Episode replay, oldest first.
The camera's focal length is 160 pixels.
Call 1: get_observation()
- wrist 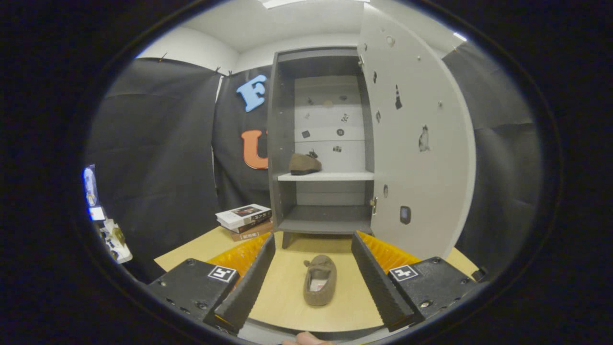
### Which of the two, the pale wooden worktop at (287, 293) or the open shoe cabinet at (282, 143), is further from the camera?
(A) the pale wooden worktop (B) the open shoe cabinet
B

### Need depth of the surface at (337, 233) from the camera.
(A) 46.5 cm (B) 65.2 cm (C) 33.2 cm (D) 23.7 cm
A

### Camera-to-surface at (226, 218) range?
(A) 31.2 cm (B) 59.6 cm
B

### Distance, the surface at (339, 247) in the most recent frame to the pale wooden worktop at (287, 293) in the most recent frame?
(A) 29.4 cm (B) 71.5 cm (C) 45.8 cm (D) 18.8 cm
A

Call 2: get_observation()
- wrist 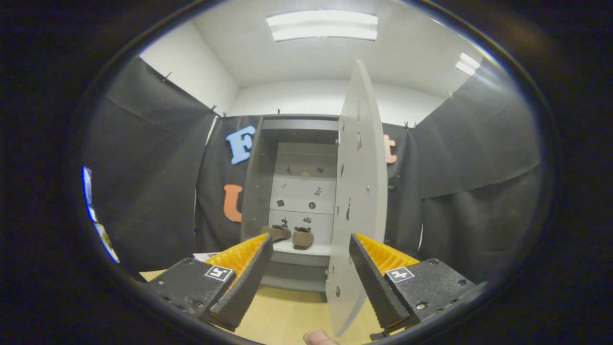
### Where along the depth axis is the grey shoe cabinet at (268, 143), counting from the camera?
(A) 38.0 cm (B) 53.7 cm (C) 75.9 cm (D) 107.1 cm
C

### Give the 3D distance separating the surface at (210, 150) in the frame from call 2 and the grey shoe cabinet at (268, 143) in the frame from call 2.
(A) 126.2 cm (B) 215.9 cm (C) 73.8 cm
C

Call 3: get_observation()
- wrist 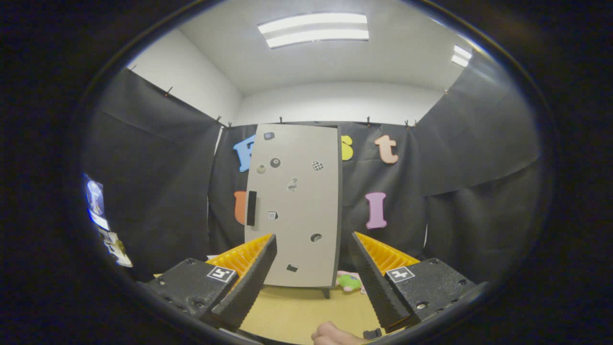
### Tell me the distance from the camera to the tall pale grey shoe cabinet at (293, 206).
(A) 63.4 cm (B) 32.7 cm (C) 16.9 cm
A

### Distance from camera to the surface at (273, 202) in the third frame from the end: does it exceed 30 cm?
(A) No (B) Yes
B

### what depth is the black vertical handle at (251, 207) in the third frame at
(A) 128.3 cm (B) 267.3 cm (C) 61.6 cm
C

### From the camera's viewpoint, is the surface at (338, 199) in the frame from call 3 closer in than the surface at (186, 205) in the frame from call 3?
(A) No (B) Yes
B

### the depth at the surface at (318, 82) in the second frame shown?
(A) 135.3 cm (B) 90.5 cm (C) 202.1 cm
C

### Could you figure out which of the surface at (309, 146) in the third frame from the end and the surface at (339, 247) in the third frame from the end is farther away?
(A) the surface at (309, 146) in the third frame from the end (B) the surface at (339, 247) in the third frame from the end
A

